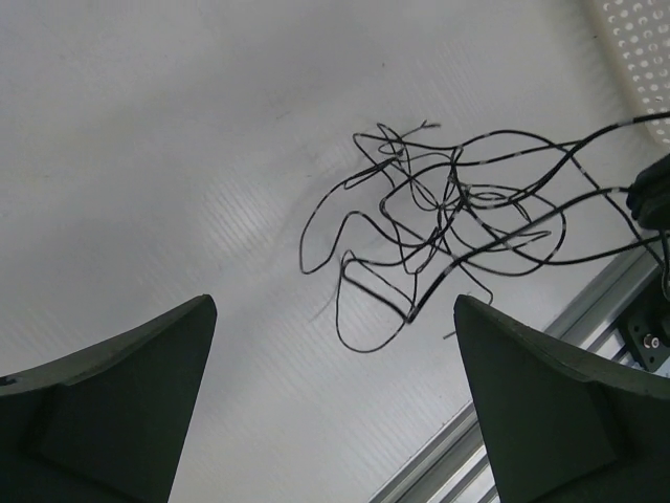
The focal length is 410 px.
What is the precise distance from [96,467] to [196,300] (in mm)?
64

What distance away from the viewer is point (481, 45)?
0.299 metres

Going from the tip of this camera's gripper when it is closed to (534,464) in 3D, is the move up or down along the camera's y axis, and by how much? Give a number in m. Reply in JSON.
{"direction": "down", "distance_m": 0.027}

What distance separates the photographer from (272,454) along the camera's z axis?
11.24 inches

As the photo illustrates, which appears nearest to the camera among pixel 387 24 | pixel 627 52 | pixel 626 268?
pixel 387 24

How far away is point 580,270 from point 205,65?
344 mm

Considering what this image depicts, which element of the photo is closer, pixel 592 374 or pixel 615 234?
pixel 592 374

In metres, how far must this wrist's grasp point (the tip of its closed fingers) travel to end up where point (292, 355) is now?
0.142

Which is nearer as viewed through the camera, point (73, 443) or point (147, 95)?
point (73, 443)

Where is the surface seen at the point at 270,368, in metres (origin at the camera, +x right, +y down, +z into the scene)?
(-0.035, 0.073, 0.279)

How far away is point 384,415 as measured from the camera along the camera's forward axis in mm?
308

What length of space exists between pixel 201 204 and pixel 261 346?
100 mm

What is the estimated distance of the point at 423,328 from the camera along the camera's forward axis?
31.0 centimetres

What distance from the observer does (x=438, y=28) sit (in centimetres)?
28.8

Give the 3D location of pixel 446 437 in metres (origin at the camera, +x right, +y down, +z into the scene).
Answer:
(0.102, 0.143, 0.328)

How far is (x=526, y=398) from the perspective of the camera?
0.297 feet

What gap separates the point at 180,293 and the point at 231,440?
10.6cm

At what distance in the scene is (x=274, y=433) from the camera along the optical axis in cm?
28.4

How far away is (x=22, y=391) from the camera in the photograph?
66 mm

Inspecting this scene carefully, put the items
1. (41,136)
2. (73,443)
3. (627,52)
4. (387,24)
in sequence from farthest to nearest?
(627,52), (387,24), (41,136), (73,443)

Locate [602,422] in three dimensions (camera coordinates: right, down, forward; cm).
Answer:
(4.6, 2.6, 6.4)

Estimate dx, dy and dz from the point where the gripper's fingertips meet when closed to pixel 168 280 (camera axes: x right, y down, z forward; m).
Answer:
(-0.094, -0.006, 0.105)

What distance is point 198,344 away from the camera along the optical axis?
131 mm

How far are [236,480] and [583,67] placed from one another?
1.384 feet

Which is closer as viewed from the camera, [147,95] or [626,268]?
[147,95]

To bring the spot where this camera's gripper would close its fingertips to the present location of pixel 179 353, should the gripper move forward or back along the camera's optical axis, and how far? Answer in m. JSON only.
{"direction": "back", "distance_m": 0.033}

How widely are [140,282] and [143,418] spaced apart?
170 mm
